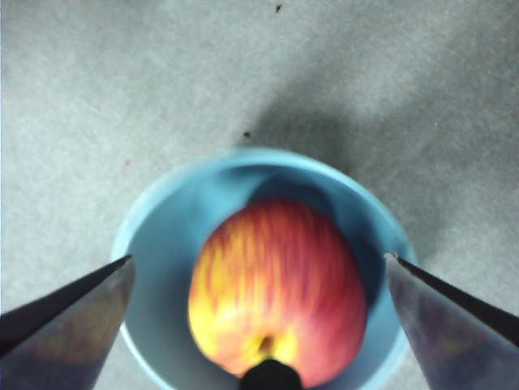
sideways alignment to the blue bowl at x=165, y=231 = Left: 2 inches
